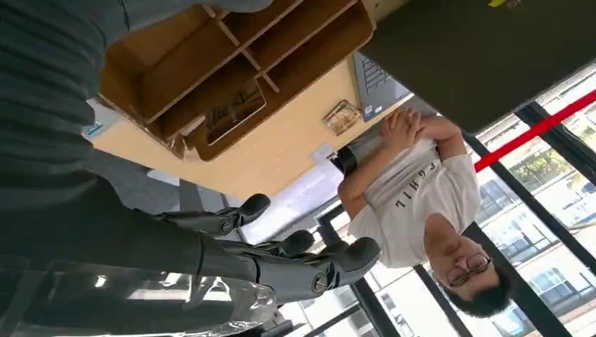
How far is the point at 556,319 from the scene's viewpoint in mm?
2586

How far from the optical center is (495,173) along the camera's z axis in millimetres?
3134

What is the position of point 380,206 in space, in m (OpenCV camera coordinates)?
(0.285, 0.122, 1.056)

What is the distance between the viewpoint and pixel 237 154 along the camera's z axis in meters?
0.539

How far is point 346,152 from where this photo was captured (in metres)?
1.028

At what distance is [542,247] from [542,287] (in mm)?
357

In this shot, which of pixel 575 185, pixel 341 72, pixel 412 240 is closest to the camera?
pixel 341 72

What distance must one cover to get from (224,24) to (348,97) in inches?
15.12

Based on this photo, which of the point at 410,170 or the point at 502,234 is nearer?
the point at 410,170

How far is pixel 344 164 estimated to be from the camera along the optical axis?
40.68 inches

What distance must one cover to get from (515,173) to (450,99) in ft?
11.184

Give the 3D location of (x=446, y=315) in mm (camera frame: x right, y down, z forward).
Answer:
(1444, 1412, 2937)

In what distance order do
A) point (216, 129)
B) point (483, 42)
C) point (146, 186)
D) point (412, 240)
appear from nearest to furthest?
point (216, 129) < point (483, 42) < point (412, 240) < point (146, 186)

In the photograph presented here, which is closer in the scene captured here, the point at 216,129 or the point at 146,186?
the point at 216,129

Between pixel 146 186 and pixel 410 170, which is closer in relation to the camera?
pixel 410 170

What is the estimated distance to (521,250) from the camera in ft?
9.385

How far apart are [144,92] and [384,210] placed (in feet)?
3.008

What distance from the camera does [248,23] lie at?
0.237 metres

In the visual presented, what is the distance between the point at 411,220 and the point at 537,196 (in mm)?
2677

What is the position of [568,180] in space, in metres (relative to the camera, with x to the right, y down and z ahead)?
(2.534, 0.092, 2.818)

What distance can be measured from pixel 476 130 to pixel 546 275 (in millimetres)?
3369

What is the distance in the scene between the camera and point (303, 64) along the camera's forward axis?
277 mm

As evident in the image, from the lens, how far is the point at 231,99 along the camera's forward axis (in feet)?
0.825
